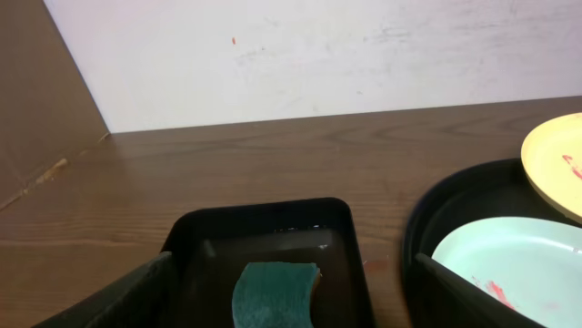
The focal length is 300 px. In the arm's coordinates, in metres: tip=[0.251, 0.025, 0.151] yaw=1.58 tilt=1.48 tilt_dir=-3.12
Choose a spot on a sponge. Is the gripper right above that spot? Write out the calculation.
Sponge: at (275, 293)
Spot straight below the gripper: below the image
Gap right in the image ≈ -0.030 m
Gap up in the image ≈ 0.086 m
Image right, in the arm's axes = (cos(yaw), sin(yaw)) = (cos(1.58), sin(1.58)) = (-0.009, 1.000)
Image up, in the arm's axes = (-sin(yaw), cos(yaw)) = (-1.000, -0.009)
Move = gap right · image right + gap up · image up = -0.030 · (-0.009, 1.000) + 0.086 · (-1.000, -0.009) = (-0.086, -0.031) m
Target = tip + move = (0.251, 0.025) + (-0.086, -0.031) = (0.165, -0.006) m
Length of the move = √((-0.086)² + (-0.031)²) = 0.091 m
Lined up (within 0.02 m)? 0.091 ≥ 0.02, so no
